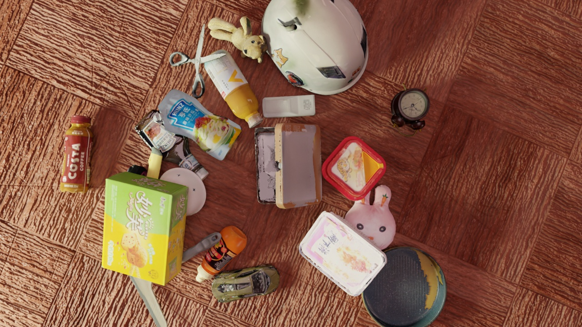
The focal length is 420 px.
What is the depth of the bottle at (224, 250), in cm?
95.6
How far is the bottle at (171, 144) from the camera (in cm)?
96.8
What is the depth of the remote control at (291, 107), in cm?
99.1
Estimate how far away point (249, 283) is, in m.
0.943
